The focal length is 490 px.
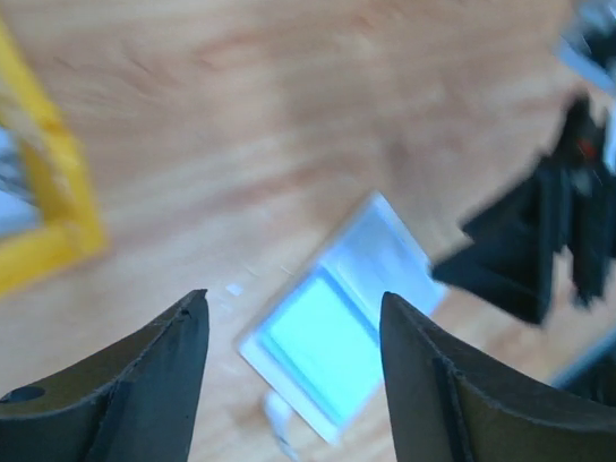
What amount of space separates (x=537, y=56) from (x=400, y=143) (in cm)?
20.3

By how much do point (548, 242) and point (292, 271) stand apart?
6.40 inches

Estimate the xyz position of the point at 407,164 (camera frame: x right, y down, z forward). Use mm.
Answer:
(79, -53, 397)

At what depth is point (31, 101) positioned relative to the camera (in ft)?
0.648

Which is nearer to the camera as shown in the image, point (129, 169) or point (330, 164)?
point (129, 169)

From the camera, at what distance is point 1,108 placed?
0.234m

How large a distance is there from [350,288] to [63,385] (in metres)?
0.291

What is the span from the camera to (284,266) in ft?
1.107

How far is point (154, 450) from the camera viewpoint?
0.295 feet

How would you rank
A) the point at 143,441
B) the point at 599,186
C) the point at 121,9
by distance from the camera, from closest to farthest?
the point at 143,441 → the point at 599,186 → the point at 121,9

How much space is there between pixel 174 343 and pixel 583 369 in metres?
0.512

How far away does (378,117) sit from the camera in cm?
38.4

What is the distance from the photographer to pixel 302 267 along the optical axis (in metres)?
0.345

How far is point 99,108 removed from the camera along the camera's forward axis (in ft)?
0.927

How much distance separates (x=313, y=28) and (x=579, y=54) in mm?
191

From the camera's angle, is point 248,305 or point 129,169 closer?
point 129,169

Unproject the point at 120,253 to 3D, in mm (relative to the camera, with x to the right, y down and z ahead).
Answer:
(-110, 13, 284)

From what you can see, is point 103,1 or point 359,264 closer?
point 103,1

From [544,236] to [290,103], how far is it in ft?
0.615

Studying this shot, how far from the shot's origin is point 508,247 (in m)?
0.276

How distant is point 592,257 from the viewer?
0.251 metres

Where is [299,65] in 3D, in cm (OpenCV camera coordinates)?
(-0.6, -11.8, 35.1)

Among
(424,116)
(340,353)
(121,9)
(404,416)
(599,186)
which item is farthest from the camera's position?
(424,116)
